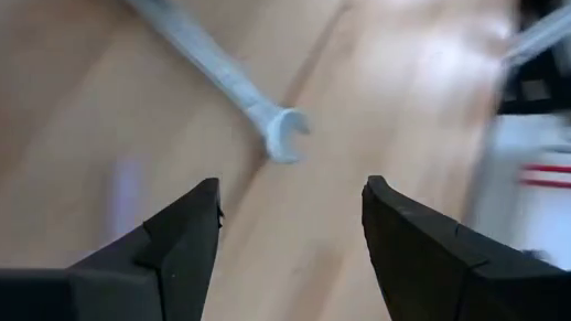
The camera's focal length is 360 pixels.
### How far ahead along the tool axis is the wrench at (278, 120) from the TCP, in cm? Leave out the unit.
7.9

